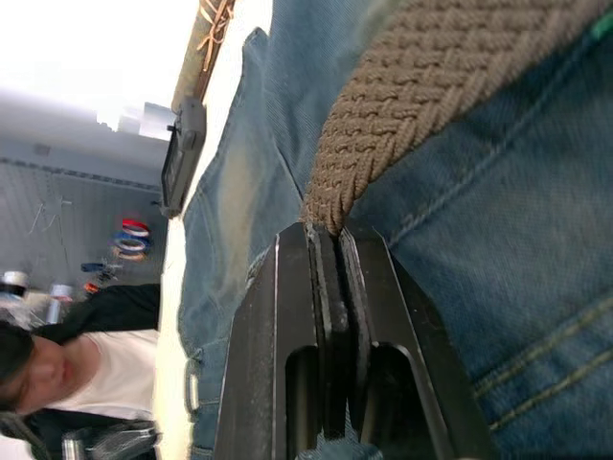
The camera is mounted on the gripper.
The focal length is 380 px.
Q1. Could you tell me how far apart the point at (230, 209) and the point at (252, 209) really are, in centimetres? Answer in JSON.
A1. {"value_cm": 6.8}

Q2. Could you estimate how far the point at (76, 393) is from the camera, in centimetres? Answer in JSON.
A2. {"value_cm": 86.6}

Q3. The point at (230, 209) or the point at (252, 209), which one's closer? Answer in JSON.
A3. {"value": "point at (252, 209)"}

Q4. Is the point at (477, 209) out past 19cm from the camera? Answer in JSON.
A4. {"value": false}

Q5. Looking at this photo, what's the depth of the point at (541, 181), in centimetres? Answer in JSON.
A5. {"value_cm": 8.1}

